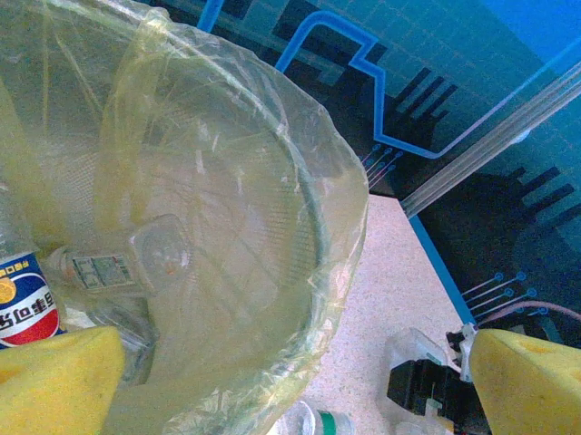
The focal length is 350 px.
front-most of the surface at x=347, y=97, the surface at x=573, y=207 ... the surface at x=347, y=97
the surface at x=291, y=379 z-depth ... 139 millimeters
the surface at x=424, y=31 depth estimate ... 502 millimeters
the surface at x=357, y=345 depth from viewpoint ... 546 millimeters
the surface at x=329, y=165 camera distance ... 209 millimeters
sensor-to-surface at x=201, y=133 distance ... 256 millimeters
